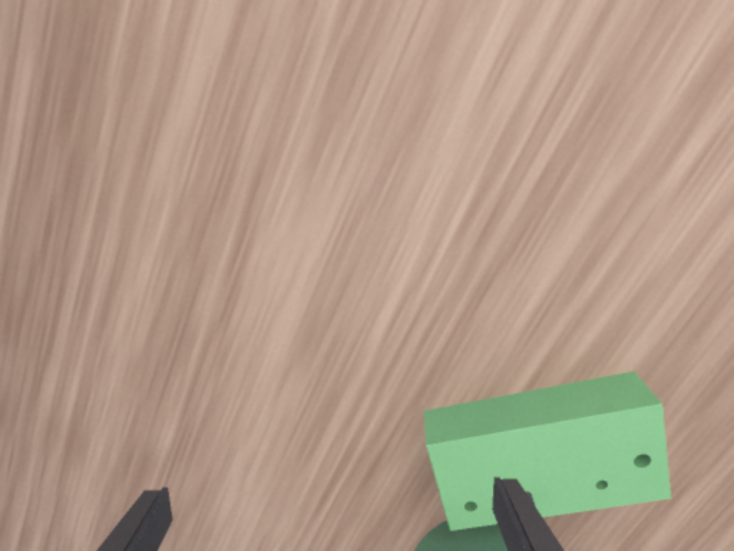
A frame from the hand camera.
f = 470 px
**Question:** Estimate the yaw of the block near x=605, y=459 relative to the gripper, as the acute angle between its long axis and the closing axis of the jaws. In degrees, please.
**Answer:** 15°

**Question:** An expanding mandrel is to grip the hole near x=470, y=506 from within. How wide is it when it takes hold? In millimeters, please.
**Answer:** 6 millimeters

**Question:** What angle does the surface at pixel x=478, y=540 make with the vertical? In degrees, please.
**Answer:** 0°

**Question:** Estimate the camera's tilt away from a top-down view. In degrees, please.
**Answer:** 20°

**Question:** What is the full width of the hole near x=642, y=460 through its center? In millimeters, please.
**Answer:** 7 millimeters

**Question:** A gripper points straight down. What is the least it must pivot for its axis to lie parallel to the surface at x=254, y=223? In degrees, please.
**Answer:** 90°

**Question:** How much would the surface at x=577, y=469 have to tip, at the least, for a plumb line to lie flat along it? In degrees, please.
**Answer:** 90°

